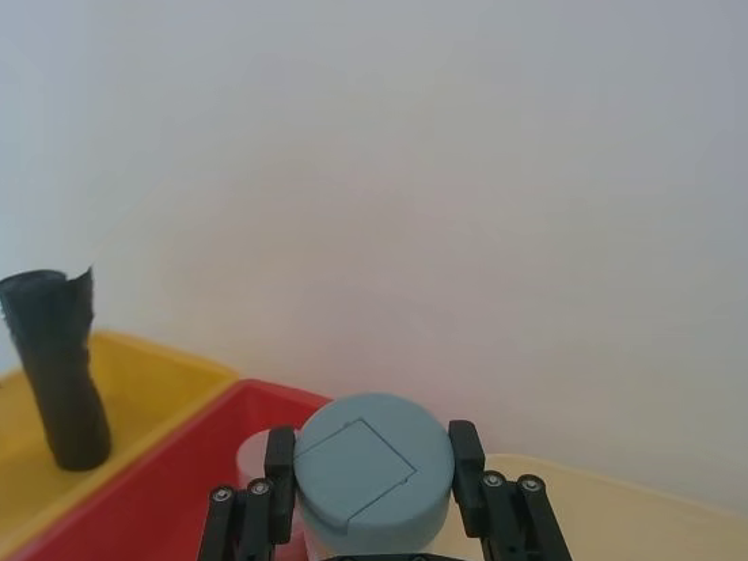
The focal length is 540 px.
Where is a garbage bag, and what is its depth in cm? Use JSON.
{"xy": [46, 309], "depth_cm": 28.8}
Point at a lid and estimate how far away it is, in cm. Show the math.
Pixel: (372, 458)
Edge pixels: (296, 473), (452, 473)
Size in the image = 452 - 296 = 156 px
Real size ≈ 4.6 cm
Distance = focal length * real size / size in the image = 540 * 4.6 / 156 = 15.9 cm
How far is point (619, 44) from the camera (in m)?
0.275
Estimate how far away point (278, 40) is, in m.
0.375
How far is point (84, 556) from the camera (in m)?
0.288
